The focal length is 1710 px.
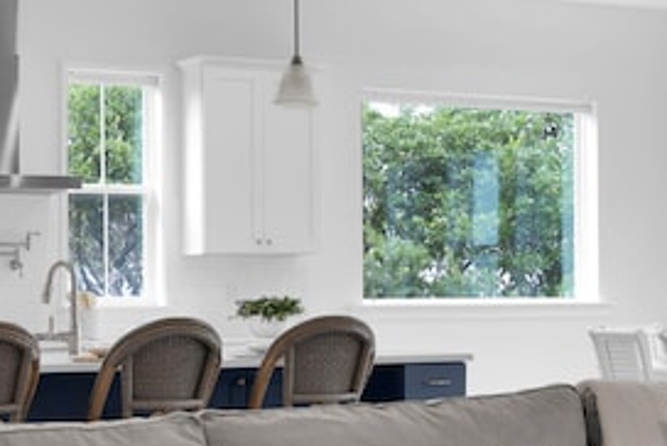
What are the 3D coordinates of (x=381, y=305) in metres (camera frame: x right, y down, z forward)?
(0.26, 0.45, 9.48)

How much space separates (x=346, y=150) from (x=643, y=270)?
2135 mm

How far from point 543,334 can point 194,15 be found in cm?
280

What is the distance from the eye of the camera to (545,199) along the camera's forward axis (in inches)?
406

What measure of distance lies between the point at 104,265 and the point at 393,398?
242cm

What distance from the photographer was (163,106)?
8.93 metres

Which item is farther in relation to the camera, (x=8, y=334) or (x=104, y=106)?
(x=104, y=106)

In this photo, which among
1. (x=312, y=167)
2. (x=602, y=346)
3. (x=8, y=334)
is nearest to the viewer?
(x=8, y=334)

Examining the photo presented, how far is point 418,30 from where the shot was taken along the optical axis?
31.8 feet

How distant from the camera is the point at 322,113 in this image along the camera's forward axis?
931 centimetres

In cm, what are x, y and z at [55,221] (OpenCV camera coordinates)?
(-140, -1, 865)

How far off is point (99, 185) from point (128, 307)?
65 centimetres

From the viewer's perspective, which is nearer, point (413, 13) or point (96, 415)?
point (96, 415)

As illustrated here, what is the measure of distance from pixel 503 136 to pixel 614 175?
736mm

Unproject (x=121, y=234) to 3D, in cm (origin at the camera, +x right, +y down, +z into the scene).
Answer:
(-110, 6, 891)

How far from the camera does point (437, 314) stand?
9693 millimetres

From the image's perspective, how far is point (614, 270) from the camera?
33.7ft

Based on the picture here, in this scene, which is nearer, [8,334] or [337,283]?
[8,334]

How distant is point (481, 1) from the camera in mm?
9905

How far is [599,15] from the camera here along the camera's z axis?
10283 mm

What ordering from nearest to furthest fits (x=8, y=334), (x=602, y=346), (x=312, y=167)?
(x=8, y=334)
(x=602, y=346)
(x=312, y=167)

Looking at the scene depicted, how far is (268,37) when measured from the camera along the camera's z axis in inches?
363

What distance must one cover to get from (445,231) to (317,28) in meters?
1.44
